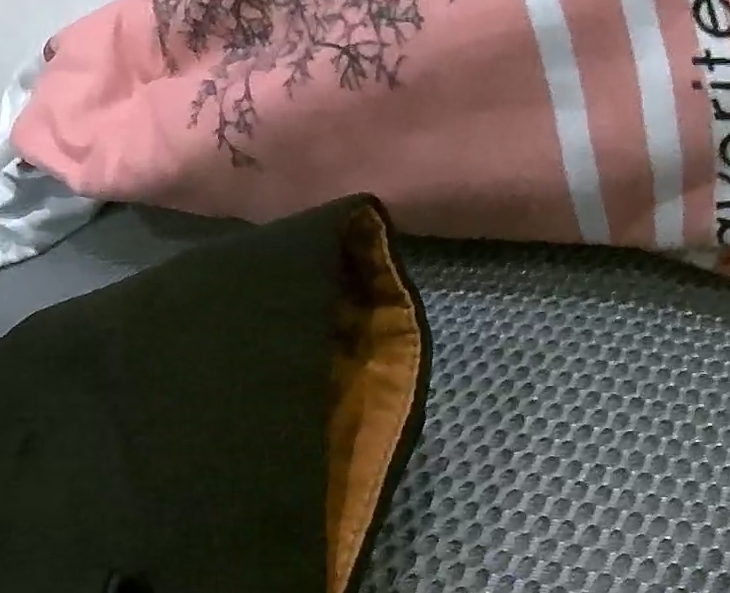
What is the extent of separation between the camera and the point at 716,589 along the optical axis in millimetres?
105

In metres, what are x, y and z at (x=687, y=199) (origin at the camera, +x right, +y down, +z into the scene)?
(0.084, -0.028, 0.142)

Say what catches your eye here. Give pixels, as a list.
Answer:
- pants (133, 391)

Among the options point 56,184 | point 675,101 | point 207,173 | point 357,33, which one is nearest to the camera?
point 675,101

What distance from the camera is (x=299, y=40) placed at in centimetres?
17.6

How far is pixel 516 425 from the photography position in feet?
0.50

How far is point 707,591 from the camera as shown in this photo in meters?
0.10

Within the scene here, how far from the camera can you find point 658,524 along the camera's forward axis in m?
0.12

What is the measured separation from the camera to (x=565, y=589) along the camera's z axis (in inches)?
4.54

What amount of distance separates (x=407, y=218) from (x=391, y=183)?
13mm

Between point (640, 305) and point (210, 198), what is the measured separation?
0.474ft

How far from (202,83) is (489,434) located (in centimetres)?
14.6

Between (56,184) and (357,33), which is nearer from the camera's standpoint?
(357,33)

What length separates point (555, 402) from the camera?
15.0 cm

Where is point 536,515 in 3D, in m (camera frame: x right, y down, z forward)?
(0.041, 0.047, 0.130)

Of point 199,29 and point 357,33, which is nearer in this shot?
point 357,33

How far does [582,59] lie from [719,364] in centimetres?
8.1

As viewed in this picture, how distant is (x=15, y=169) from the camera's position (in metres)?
0.29
